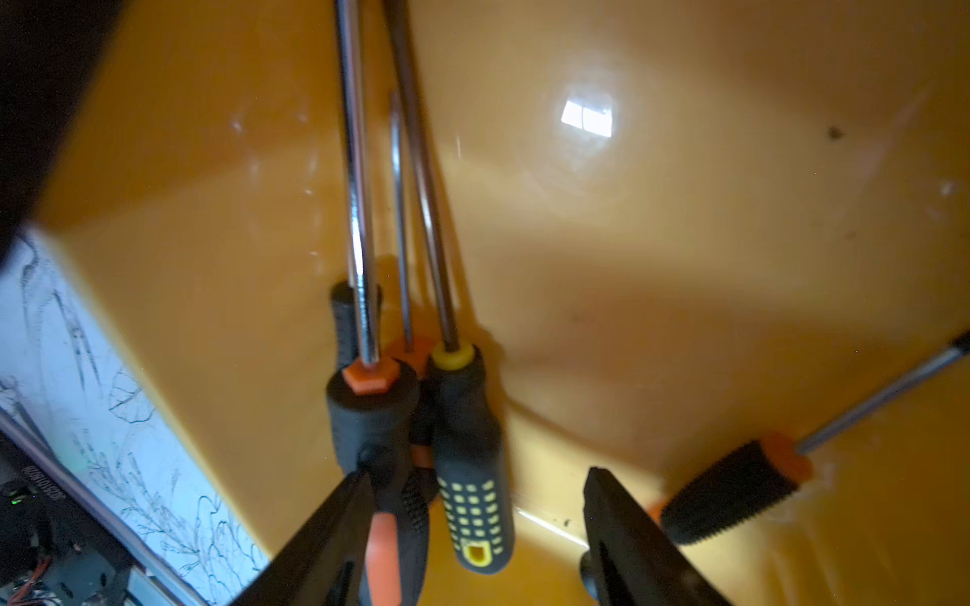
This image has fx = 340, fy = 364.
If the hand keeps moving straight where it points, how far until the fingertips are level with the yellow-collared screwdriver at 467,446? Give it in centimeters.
1.4 cm.
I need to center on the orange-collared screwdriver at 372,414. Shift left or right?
Left, no doubt.
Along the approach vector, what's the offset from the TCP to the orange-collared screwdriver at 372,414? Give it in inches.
Looks like 0.2 in.
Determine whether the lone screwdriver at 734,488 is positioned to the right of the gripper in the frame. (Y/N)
Y.
